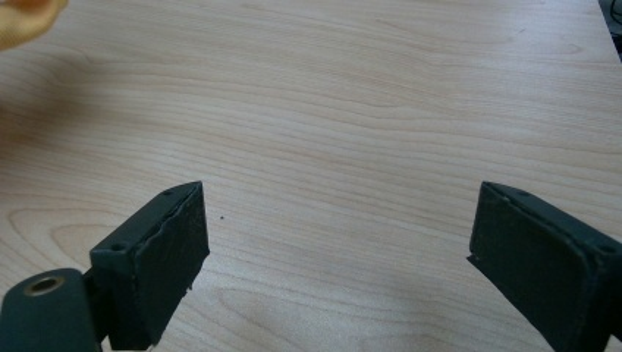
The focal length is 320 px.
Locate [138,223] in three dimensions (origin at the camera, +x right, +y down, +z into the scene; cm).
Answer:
(-3.8, 1.1, 7.1)

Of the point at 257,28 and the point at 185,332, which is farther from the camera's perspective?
the point at 257,28

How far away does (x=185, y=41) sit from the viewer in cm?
24.1

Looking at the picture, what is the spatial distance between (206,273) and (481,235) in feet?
0.340

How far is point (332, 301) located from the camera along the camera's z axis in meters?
0.123

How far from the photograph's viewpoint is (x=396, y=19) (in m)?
0.246

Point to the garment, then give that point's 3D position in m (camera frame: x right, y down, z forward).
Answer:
(21,16), at (-0.133, -0.073, 0.146)

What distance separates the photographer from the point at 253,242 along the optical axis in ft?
0.457

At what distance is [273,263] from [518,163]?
12.9cm

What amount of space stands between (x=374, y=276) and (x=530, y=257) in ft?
0.215

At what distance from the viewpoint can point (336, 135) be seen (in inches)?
6.90

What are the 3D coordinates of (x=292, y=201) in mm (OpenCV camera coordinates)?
(-8, 12, 151)

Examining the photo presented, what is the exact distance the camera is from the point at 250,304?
12.4cm

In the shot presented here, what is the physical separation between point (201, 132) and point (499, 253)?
0.510ft

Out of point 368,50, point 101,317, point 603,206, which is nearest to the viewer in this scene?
point 101,317

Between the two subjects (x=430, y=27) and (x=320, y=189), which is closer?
(x=320, y=189)

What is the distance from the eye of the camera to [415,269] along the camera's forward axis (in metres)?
0.129

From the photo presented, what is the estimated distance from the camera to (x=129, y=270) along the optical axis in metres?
0.061
